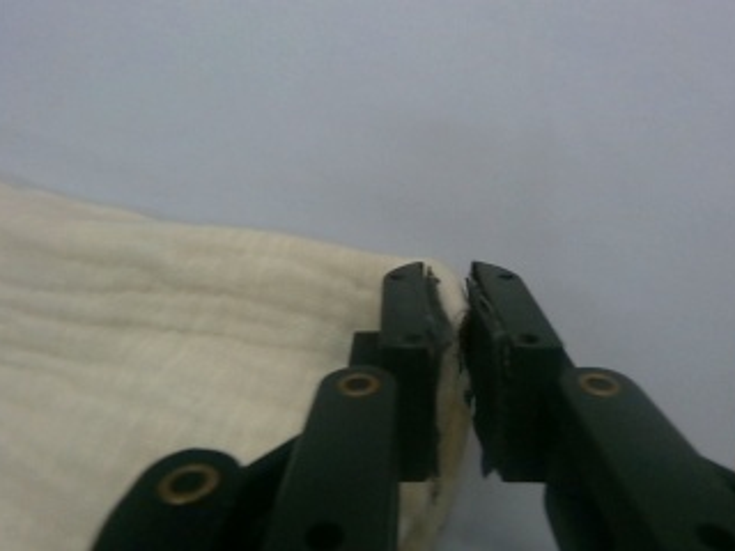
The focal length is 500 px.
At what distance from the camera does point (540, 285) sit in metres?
0.135

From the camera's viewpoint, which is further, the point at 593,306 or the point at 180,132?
the point at 180,132

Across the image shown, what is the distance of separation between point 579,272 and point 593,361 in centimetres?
2.6

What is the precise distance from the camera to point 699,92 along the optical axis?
160 millimetres

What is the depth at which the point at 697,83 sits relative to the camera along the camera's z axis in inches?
6.39

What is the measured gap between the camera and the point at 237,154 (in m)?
0.174

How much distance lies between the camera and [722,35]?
0.171 meters

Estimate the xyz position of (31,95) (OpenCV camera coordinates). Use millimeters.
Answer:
(-131, -71, 204)

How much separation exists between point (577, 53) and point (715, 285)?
3.85 inches

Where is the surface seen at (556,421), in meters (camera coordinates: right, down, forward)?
(0.027, 0.021, 0.069)

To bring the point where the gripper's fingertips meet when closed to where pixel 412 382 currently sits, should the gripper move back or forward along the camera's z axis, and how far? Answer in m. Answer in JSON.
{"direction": "back", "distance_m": 0.034}

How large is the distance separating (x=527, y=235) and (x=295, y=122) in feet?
0.297

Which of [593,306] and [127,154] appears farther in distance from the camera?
[127,154]

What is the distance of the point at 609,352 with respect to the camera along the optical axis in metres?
0.124

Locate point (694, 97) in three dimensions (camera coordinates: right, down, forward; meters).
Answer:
(0.111, -0.060, 0.160)

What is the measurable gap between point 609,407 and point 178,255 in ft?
0.349

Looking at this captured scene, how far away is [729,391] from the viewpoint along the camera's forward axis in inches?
4.55

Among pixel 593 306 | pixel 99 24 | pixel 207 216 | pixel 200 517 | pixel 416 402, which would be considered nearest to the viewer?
pixel 200 517

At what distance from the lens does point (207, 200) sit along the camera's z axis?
166 mm

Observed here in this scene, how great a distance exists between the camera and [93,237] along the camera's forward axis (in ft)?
0.454

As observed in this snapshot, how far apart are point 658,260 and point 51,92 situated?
226 millimetres

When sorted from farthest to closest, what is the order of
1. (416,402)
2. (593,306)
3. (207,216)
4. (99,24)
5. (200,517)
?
(99,24) → (207,216) → (593,306) → (416,402) → (200,517)

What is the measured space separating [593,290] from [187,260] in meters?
0.108

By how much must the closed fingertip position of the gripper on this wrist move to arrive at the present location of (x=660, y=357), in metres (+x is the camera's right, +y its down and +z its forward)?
(0.057, 0.012, 0.010)

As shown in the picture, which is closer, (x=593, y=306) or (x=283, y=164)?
(x=593, y=306)

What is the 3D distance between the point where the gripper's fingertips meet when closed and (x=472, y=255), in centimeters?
3.6

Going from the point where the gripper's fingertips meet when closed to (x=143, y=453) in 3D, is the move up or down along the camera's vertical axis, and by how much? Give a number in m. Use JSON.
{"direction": "down", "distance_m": 0.028}
